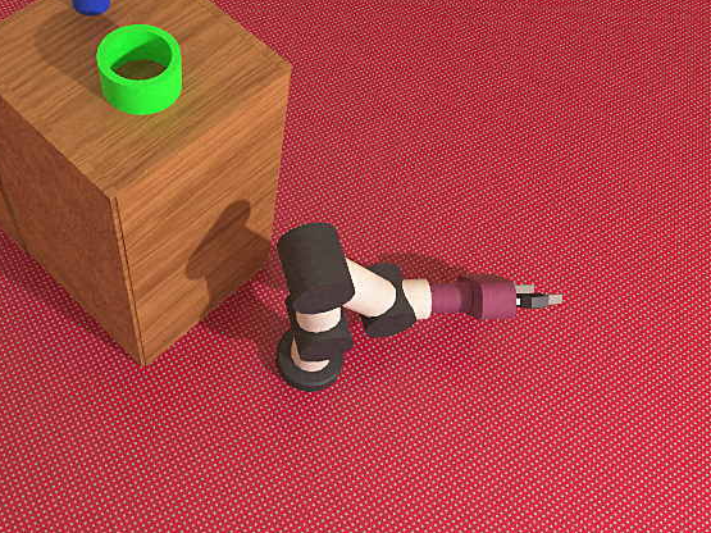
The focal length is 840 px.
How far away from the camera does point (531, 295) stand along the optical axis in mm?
1329

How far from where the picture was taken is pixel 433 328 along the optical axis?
4.731ft

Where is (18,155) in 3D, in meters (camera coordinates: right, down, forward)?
(-0.439, -0.145, 1.057)

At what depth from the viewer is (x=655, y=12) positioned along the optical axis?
6.248 feet

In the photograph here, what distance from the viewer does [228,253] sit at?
127.7 cm

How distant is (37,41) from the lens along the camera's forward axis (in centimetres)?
99.7

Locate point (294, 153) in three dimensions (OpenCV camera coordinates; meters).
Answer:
(-0.117, -0.214, 1.579)

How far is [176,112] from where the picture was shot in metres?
0.975

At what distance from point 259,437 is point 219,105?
556mm

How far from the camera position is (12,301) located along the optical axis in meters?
1.346

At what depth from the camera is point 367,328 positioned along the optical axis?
51.35 inches

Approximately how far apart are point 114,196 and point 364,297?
16.30 inches

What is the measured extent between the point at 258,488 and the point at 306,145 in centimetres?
65.9

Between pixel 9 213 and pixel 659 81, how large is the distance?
1.313m

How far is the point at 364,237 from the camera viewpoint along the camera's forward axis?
1.511m

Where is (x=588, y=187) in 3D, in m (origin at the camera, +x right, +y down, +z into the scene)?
(0.438, -0.149, 1.639)
